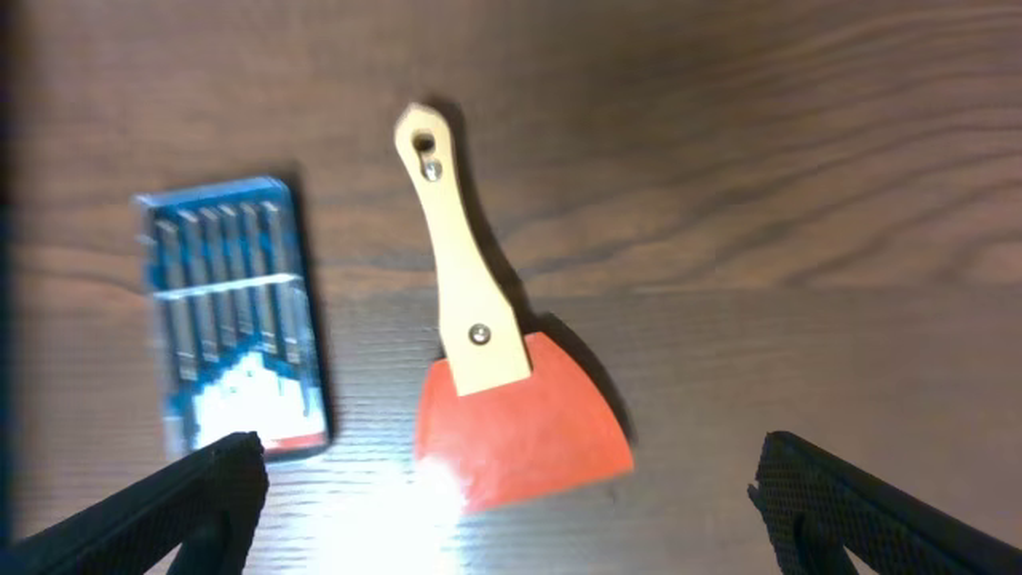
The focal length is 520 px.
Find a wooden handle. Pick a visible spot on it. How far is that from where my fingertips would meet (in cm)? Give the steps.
Where the fingertips would meet: pixel (505, 475), depth ≈ 9.5 cm
Wooden handle: pixel (481, 336), depth ≈ 22.8 cm
Forward = object depth - fingertip depth = 22.8 - 9.5 = 13.3 cm
Right of the fingertips ≈ -1.1 cm
Down from the fingertips ≈ -1.3 cm
Total distance = √(forward² + right² + down²) = √(13.3² + (-1.1)² + (-1.3)²) = 13.4 cm
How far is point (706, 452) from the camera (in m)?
0.237
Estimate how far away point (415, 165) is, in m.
0.227
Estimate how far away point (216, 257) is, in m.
0.242
